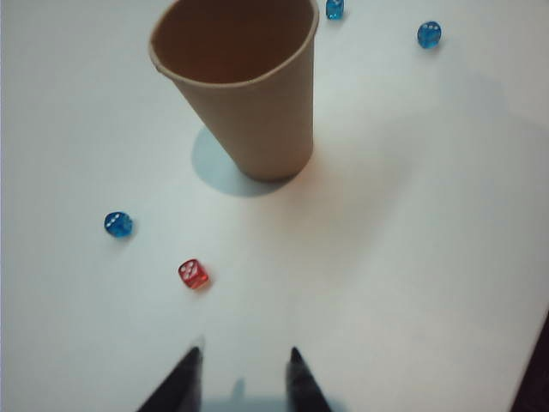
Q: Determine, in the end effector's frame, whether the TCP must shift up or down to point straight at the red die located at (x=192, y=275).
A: down
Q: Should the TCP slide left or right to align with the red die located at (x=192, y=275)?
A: left
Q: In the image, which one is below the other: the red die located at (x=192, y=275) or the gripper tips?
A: the gripper tips
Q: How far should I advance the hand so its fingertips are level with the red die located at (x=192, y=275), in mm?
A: 101
